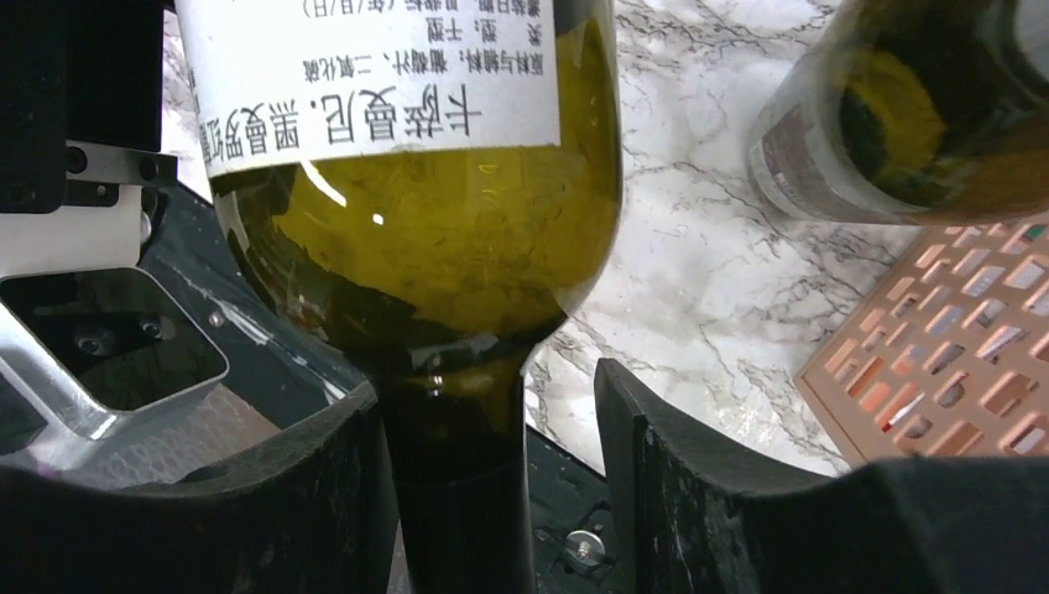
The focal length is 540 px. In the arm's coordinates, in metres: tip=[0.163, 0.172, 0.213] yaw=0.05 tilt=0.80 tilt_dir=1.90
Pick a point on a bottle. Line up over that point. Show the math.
Bottle: at (901, 133)
Where the gripper would land: (609, 293)
Gap right in the picture ≈ 0.095 m
Gap up in the picture ≈ 0.059 m
Picture right, in the arm's axes = (cos(yaw), sin(yaw)) = (cos(0.05), sin(0.05)) = (0.999, 0.050)
Picture up, in the arm's axes = (-sin(yaw), cos(yaw)) = (-0.050, 0.999)
Move = gap right × picture right + gap up × picture up = 0.095 × (0.999, 0.050) + 0.059 × (-0.050, 0.999) = (0.092, 0.064) m
Goal = tip + move = (0.163, 0.172) + (0.092, 0.064) = (0.255, 0.236) m
Distance to move = √(0.092² + 0.064²) = 0.112 m
Lined up already (within 0.02 m)? 0.112 ≥ 0.02, so no
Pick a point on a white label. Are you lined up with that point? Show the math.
White label: at (329, 79)
Where the gripper would land: (609, 293)
Gap right in the picture ≈ 0.003 m
Gap up in the picture ≈ 0.057 m
Picture right, in the arm's axes = (cos(yaw), sin(yaw)) = (cos(0.05), sin(0.05)) = (0.999, 0.050)
Picture up, in the arm's axes = (-sin(yaw), cos(yaw)) = (-0.050, 0.999)
Move = gap right × picture right + gap up × picture up = 0.003 × (0.999, 0.050) + 0.057 × (-0.050, 0.999) = (0.000, 0.057) m
Goal = tip + move = (0.163, 0.172) + (0.000, 0.057) = (0.163, 0.229) m
Distance to move = √(0.000² + 0.057²) = 0.057 m
Lined up (within 0.02 m)? 0.057 ≥ 0.02, so no
